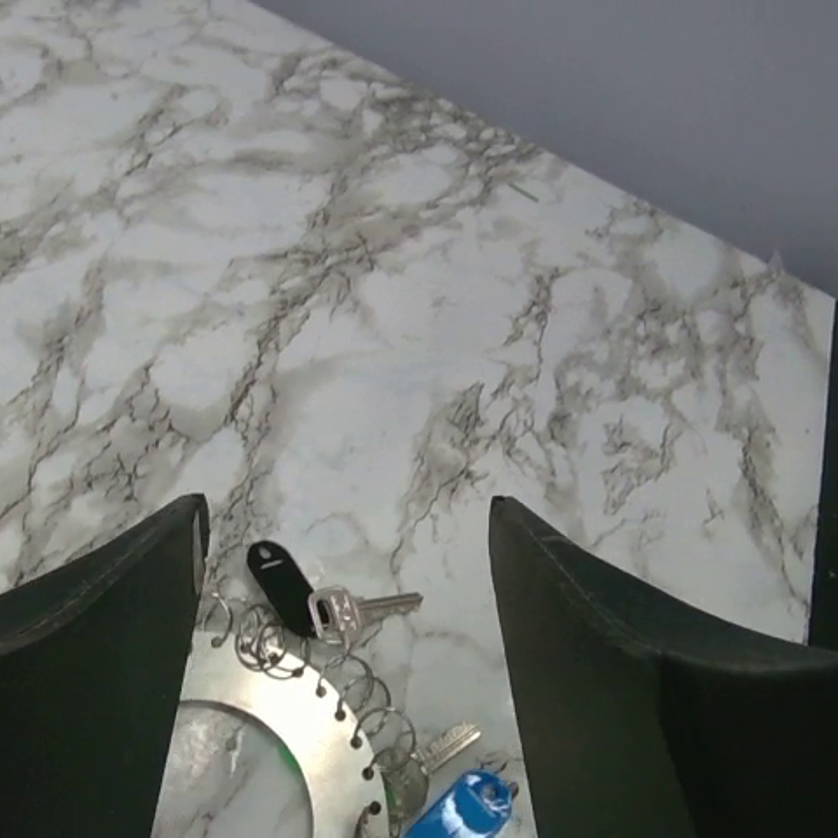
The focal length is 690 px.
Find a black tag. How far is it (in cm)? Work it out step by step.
Pixel: (280, 585)
Opposite edges: (258, 543), (315, 633)
Apparent size = √((315 − 258)² + (633 − 543)²) = 107 px
Physical size ≈ 4.6 cm
Distance = focal length × physical size / apparent size = 690 × 4.6 / 107 = 29.7 cm
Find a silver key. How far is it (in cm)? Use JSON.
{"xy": [357, 610], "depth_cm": 29.3}
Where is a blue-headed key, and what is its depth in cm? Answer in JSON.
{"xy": [463, 807], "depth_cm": 24.8}
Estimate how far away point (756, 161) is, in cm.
56.2
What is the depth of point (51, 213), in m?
0.396
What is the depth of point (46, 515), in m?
0.286
